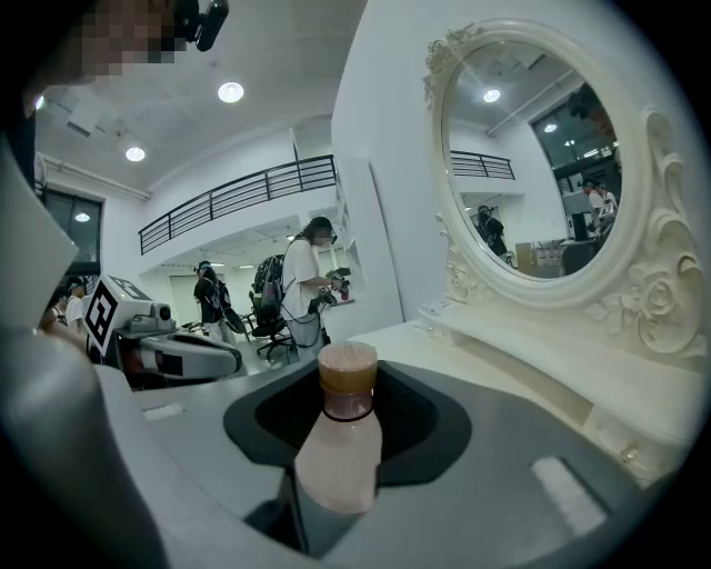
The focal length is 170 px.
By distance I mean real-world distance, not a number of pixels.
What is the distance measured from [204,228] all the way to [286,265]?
3.793 meters

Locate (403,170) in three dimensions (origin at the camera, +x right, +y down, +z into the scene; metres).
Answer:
(0.246, -0.547, 0.733)

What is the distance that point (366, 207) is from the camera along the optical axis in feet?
3.957

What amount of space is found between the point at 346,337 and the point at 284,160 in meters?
4.184

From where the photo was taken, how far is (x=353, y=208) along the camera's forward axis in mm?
1202

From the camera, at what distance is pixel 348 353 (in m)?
0.089

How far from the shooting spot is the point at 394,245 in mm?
1164

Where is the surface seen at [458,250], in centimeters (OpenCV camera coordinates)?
(32.7, -9.4, 47.7)

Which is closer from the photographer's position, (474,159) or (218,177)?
(474,159)

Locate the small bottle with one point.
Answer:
[340,439]

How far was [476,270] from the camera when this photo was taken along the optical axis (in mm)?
417

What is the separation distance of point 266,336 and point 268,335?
4.2 cm

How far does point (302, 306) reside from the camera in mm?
1211

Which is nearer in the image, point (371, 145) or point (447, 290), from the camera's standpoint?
point (447, 290)

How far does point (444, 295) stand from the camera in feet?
2.000

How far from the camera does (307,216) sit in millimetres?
3291

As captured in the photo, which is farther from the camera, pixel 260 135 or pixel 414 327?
pixel 260 135

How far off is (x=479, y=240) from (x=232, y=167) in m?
5.158
